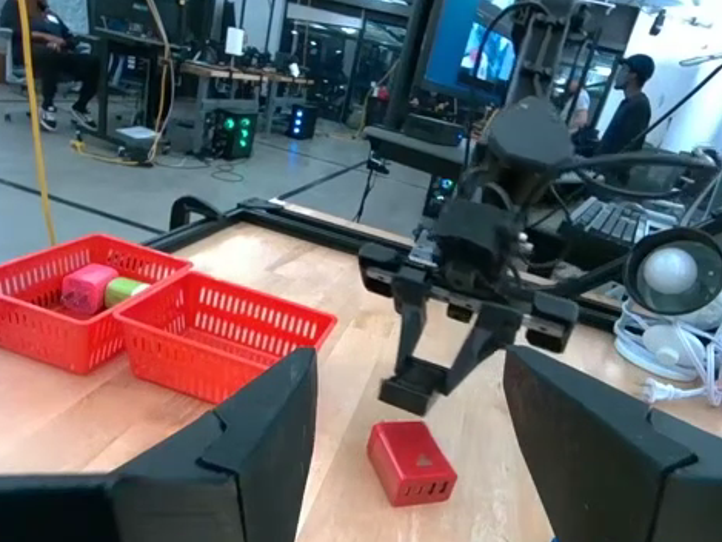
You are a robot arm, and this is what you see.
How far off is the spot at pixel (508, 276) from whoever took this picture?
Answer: approx. 39.9 cm
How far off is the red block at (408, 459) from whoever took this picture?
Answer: approx. 34.4 cm
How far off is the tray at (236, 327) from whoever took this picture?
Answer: approx. 47.0 cm
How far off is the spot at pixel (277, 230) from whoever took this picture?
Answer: approx. 81.1 cm
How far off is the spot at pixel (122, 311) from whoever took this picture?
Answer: approx. 38.1 cm
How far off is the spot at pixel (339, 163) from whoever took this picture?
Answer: approx. 492.4 cm
